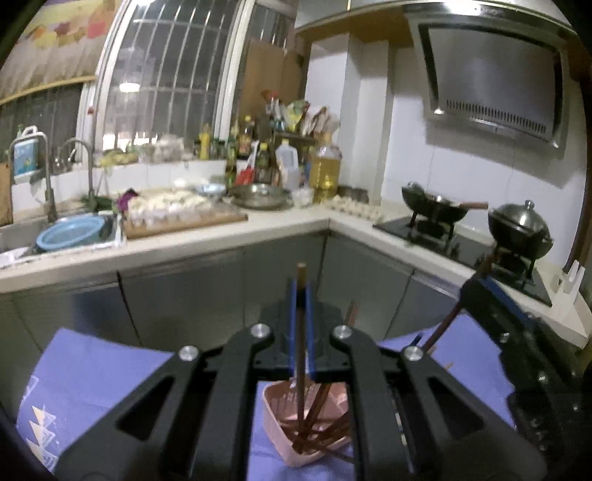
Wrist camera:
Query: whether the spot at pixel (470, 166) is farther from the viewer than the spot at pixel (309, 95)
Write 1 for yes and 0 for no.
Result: 0
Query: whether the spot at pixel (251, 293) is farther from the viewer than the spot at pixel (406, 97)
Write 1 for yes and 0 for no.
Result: 0
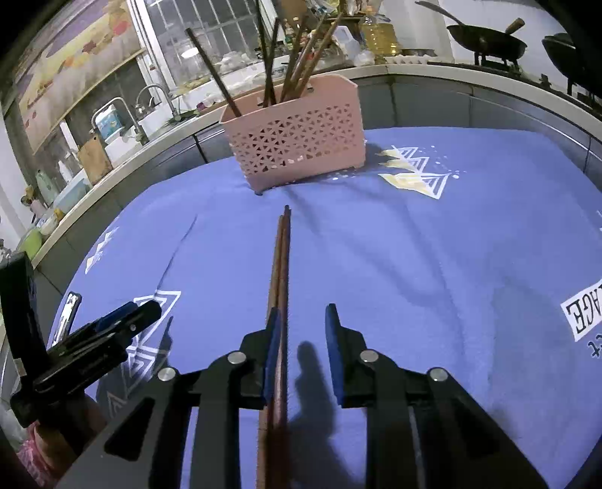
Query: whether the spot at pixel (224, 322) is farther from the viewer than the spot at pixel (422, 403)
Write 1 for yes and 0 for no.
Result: 1
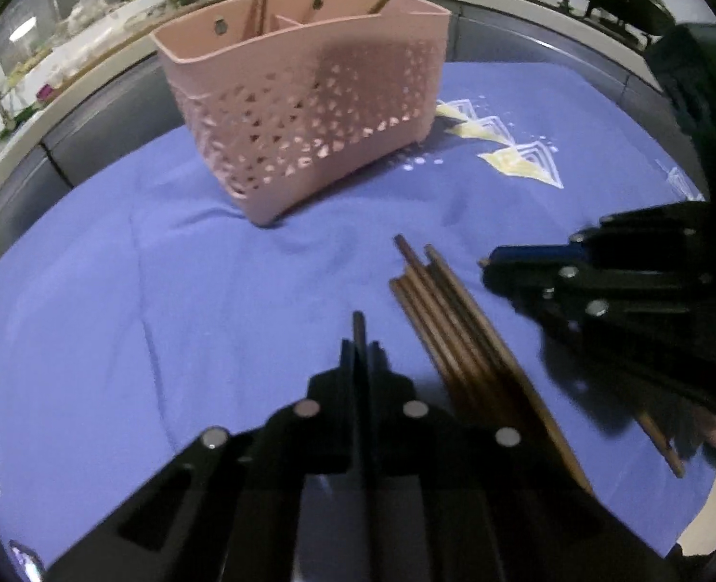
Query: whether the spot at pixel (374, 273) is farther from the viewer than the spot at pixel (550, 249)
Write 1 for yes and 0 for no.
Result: 1
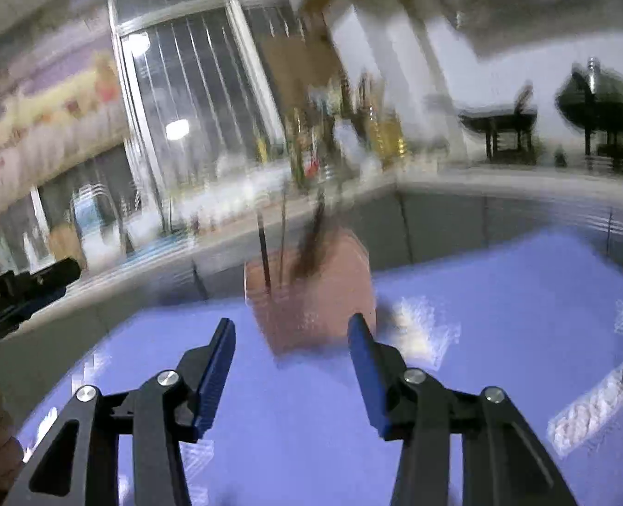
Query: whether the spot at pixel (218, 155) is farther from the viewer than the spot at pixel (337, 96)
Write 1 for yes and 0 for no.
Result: 1
